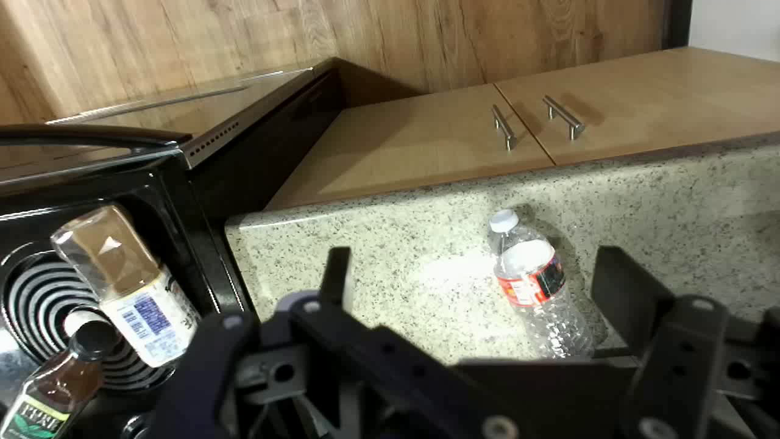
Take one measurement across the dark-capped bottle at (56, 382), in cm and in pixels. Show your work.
Real size ≈ 6.4 cm
Edge pixels: (38, 368), (85, 405)
Size in the image = √((85 − 38)² + (405 − 368)²) = 60 px
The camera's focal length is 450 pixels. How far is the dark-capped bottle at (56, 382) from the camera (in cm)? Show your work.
Distance from the camera = focal length × real size ÷ size in the image = 450 × 6.4 ÷ 60 = 48.0 cm
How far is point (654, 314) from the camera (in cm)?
12.7
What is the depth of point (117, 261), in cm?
42.2
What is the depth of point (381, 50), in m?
1.236
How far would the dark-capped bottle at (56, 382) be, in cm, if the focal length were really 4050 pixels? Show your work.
Distance from the camera = focal length × real size ÷ size in the image = 4050 × 6.4 ÷ 60 = 432.0 cm
